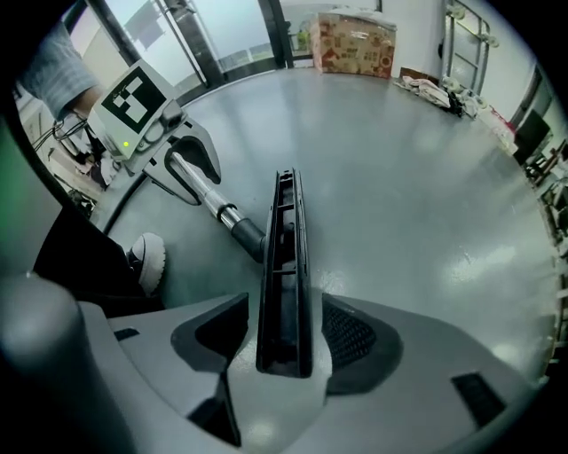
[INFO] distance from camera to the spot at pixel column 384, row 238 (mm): 180
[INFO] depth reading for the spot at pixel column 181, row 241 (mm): 257
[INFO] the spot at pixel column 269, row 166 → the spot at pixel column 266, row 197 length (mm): 89
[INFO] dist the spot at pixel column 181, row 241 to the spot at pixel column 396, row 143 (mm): 584
